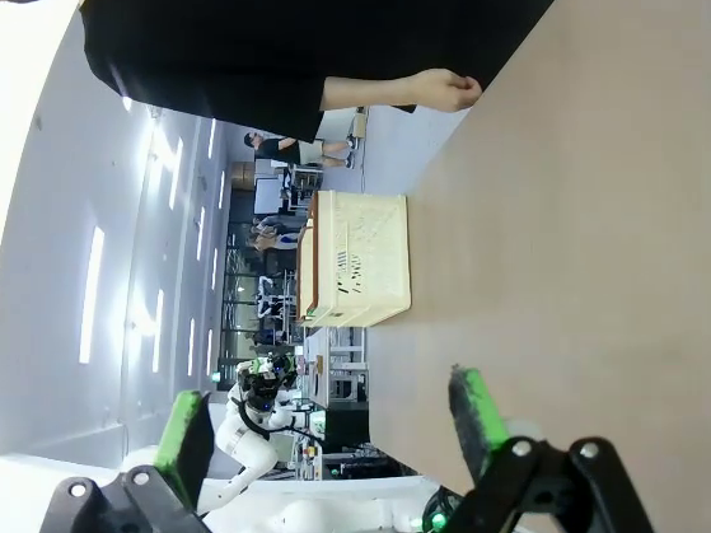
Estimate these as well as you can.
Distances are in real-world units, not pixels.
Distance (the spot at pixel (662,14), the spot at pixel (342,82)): 0.45 m
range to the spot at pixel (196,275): 4.49 m
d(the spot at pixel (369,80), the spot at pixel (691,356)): 0.54 m
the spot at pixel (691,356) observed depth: 0.26 m
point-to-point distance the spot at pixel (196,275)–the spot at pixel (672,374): 4.60 m
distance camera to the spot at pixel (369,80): 0.63 m
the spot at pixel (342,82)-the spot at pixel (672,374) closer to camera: the spot at pixel (672,374)
